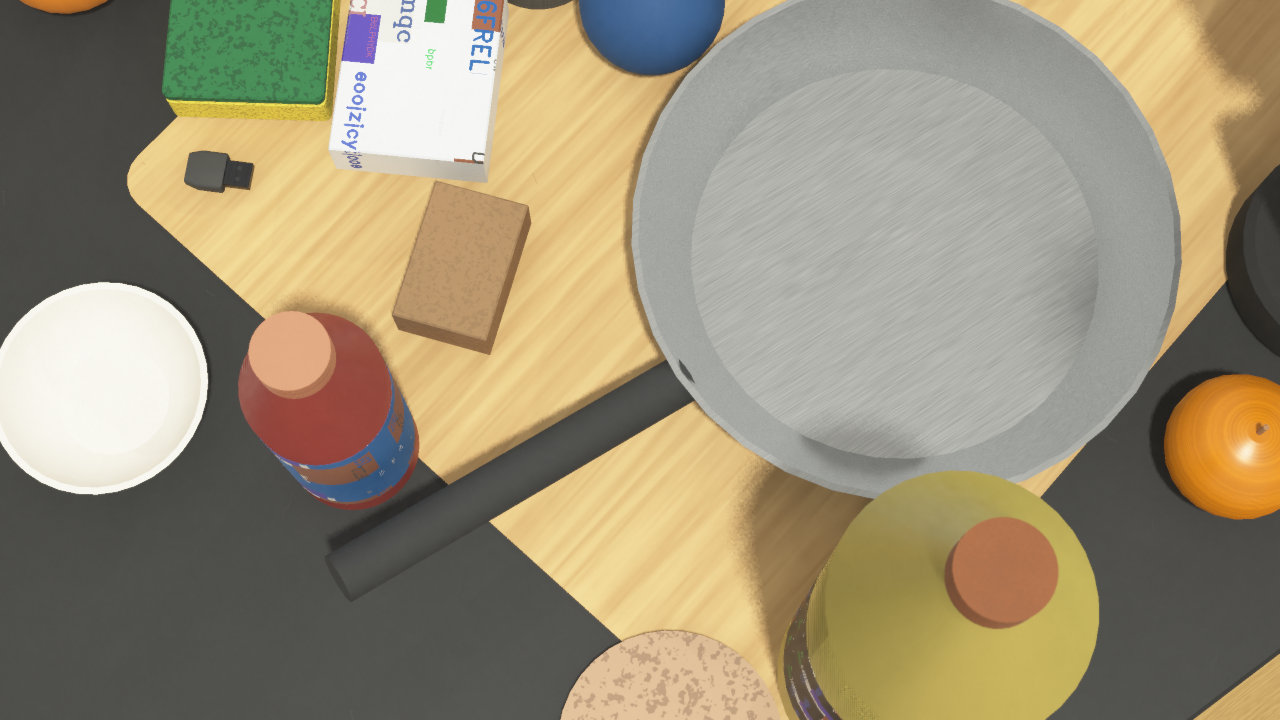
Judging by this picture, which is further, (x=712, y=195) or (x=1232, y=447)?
(x=712, y=195)

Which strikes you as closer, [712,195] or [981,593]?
[981,593]

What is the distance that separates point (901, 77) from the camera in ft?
3.038

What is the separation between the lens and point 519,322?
2.956 feet

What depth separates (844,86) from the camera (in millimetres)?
925

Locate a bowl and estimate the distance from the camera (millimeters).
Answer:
(100, 388), 891 millimeters

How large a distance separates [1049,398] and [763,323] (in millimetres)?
132

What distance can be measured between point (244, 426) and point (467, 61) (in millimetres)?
194

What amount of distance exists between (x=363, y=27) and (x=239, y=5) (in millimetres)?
58

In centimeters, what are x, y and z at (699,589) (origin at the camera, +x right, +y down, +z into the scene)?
(2.6, 10.1, 87.1)

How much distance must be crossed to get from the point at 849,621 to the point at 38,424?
42.3 cm

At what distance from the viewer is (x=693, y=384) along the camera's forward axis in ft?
2.785

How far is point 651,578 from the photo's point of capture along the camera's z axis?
2.860 feet

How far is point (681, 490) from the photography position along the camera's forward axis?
882 mm

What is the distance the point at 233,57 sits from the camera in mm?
904

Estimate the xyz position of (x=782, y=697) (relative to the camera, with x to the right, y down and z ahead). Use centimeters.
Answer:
(6.1, 14.5, 85.0)

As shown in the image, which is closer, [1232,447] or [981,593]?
[981,593]

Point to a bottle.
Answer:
[328, 408]

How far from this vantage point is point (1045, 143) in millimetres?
918
